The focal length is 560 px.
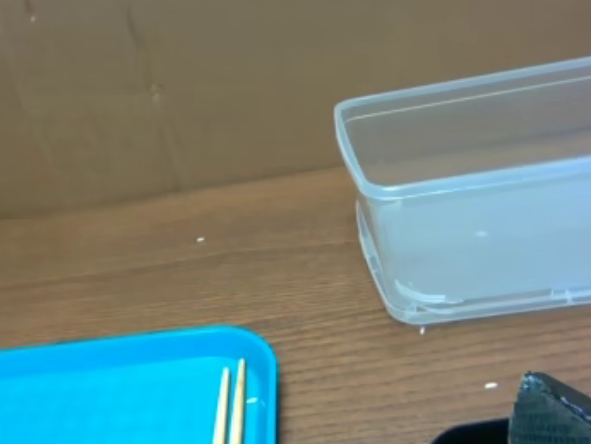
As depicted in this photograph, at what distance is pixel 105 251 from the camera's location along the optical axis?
547 millimetres

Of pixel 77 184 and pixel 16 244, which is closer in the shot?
pixel 16 244

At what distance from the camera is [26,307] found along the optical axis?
47.9 centimetres

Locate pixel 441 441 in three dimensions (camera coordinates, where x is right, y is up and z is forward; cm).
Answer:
(6.2, -9.4, 25.0)

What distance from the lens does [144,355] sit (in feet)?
1.262

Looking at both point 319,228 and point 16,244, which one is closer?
point 319,228

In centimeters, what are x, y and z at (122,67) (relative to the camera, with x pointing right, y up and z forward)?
(-18.6, 16.5, 57.3)

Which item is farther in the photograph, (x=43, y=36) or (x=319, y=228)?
(x=43, y=36)

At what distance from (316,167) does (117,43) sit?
25.5cm

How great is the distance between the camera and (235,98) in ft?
1.949

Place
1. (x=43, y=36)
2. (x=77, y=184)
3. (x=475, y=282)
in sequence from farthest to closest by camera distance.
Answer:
(x=77, y=184) > (x=43, y=36) > (x=475, y=282)

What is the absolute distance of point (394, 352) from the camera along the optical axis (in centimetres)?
36.7

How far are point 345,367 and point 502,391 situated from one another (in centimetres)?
9.1

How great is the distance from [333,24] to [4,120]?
1.248 feet

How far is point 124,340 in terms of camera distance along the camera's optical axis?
38.7 centimetres

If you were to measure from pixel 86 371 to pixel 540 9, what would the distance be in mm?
529

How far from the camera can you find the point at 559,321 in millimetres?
370

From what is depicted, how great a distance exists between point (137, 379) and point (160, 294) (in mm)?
106

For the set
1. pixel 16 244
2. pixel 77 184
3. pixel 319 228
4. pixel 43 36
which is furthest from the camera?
pixel 77 184

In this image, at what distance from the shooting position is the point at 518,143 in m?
0.514

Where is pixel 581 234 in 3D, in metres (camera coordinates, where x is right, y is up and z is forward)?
(0.175, -0.007, 0.360)

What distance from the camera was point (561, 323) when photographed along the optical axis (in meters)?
0.368

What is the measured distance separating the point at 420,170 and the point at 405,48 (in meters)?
0.143
